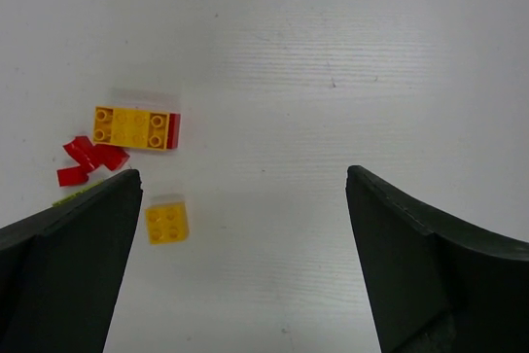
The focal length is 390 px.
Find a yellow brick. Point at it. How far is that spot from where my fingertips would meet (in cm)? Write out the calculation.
Where the fingertips would meet: pixel (243, 176), depth ≈ 14.9 cm
Yellow brick: pixel (167, 220), depth ≈ 33.3 cm
Forward = object depth − fingertip depth = 33.3 − 14.9 = 18.4 cm
Right of the fingertips ≈ -7.2 cm
Down from the fingertips ≈ 6.2 cm
Distance = √(forward² + right² + down²) = √(18.4² + (-7.2)² + 6.2²) = 20.7 cm
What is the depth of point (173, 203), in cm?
34.7
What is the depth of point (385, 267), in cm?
10.7
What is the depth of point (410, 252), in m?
0.089
